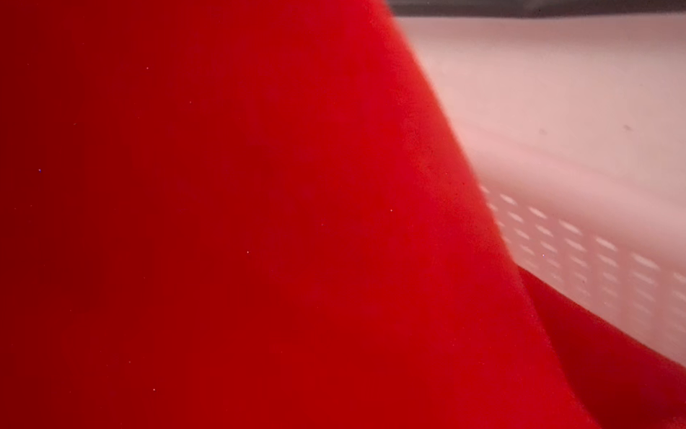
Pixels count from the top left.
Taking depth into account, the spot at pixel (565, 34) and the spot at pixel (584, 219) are 14.9 centimetres apart.
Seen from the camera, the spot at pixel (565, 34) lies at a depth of 26.5 centimetres.
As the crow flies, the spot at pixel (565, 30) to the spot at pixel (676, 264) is 16.0 centimetres.
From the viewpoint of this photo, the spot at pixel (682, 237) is 14.1 centimetres away.
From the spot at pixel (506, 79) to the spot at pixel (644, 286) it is 15.1 centimetres.
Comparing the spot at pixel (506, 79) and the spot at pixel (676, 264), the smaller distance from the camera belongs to the spot at pixel (676, 264).
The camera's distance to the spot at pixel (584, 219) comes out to 15.4 centimetres.
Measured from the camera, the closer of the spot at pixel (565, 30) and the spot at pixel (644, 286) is the spot at pixel (644, 286).
